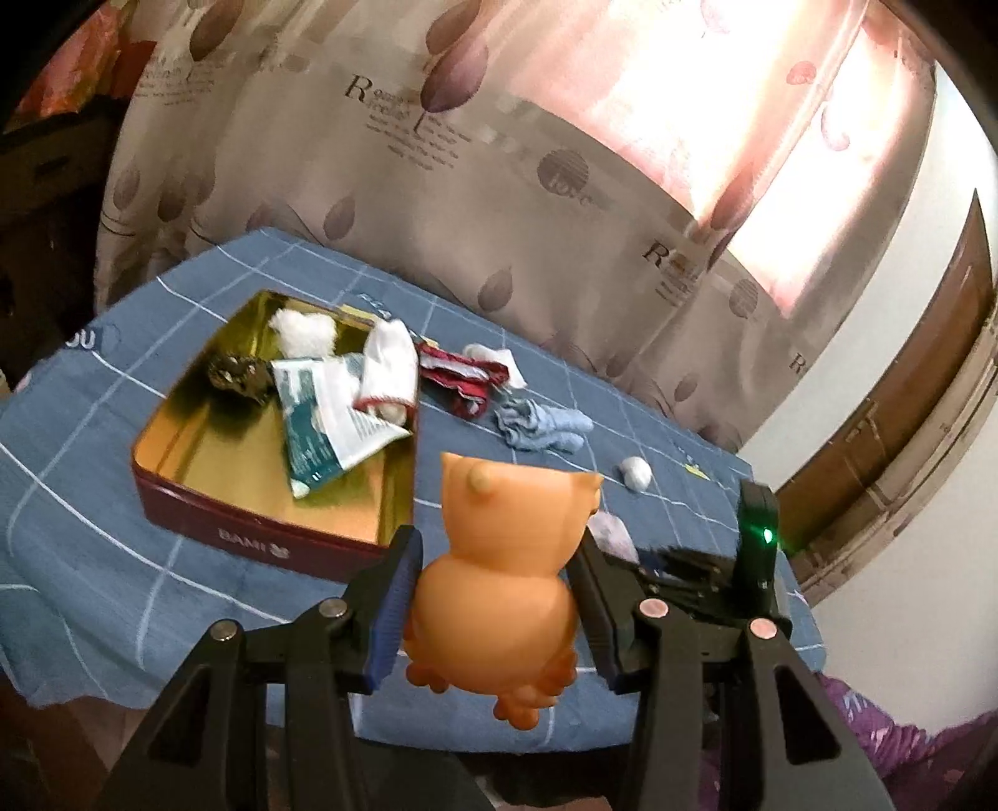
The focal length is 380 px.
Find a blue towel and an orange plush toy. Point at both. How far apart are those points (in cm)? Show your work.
Blue towel: pixel (528, 426), depth ≈ 39.3 cm
Orange plush toy: pixel (493, 617), depth ≈ 8.4 cm
Difference across the image ≈ 6.2 cm
Depth difference = 39.3 − 8.4 = 30.9 cm
Straight-line distance = √(difference across the image² + depth difference²) = √(6.2² + 30.9²) = 31.5 cm
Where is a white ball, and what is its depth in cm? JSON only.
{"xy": [635, 471], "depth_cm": 46.4}
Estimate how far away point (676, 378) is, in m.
0.727
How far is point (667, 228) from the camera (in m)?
0.523
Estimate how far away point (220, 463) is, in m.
0.216
